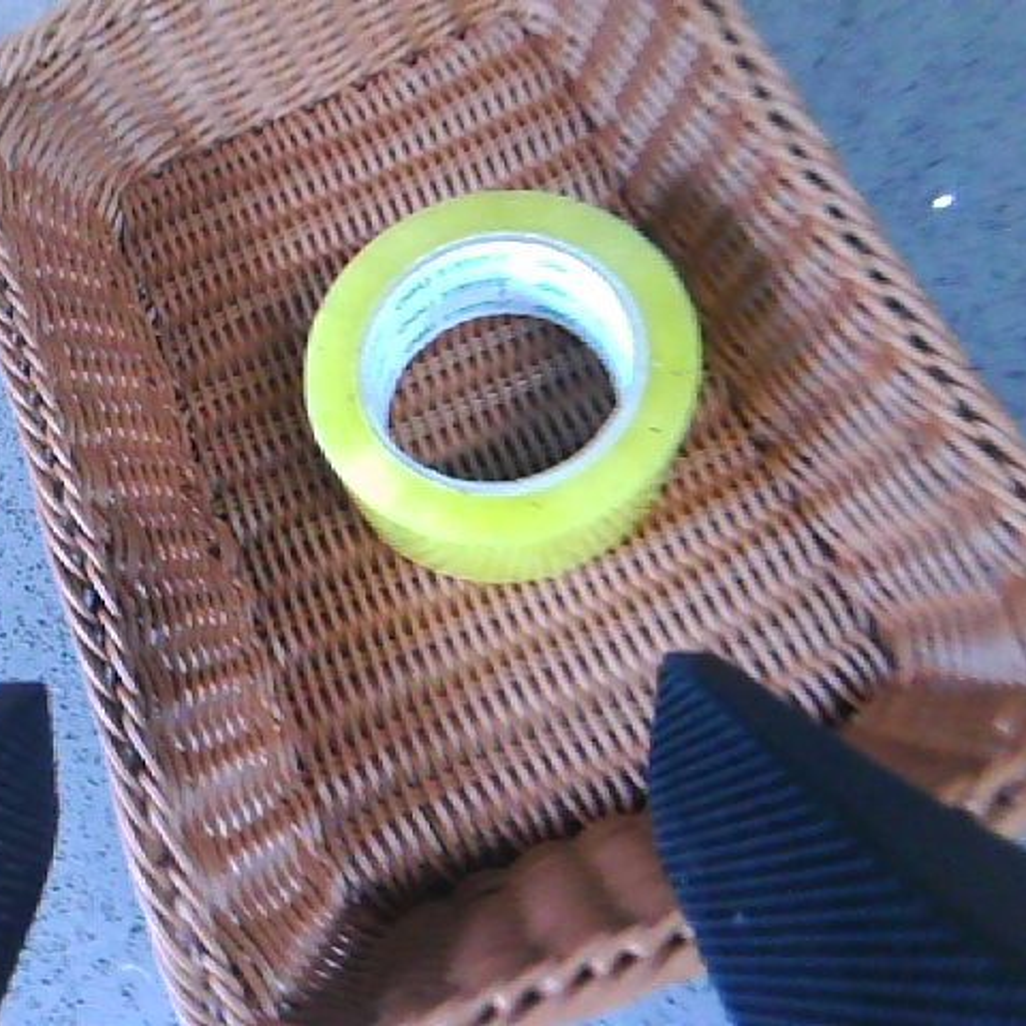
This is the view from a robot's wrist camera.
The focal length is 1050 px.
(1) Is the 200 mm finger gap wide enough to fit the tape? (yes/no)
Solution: yes
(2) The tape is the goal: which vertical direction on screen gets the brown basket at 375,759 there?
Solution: up
